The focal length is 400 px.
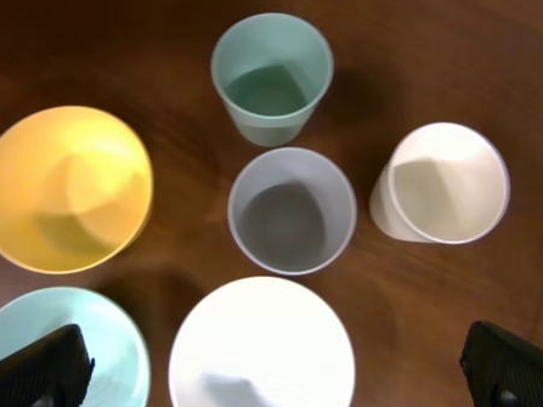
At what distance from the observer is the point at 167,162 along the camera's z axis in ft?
1.08

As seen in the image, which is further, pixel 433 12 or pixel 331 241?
pixel 433 12

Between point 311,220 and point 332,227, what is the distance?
0.116ft

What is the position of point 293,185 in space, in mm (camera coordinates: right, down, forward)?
(17, -14, 299)

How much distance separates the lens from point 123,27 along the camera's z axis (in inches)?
13.99

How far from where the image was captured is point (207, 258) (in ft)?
1.03

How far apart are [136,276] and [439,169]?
24.8cm

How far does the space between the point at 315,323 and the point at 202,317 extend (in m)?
0.08

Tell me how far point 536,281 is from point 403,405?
147 millimetres

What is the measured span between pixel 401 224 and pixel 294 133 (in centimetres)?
10.8

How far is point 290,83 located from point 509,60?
208 mm

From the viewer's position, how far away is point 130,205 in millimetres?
318

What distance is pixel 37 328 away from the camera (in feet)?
0.95

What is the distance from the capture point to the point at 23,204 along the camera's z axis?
0.991 feet

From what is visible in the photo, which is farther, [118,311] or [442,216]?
[442,216]

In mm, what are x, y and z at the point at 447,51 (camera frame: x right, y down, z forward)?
(161, -139, 355)

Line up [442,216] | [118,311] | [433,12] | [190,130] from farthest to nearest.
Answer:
1. [433,12]
2. [190,130]
3. [442,216]
4. [118,311]

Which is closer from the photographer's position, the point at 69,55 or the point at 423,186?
the point at 423,186

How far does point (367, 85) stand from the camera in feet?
1.14

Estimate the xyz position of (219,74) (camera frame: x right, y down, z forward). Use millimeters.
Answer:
(-35, -87, 267)

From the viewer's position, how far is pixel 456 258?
1.038 ft

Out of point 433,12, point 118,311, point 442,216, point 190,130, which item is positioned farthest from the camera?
point 433,12

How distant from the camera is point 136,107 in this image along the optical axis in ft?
1.11
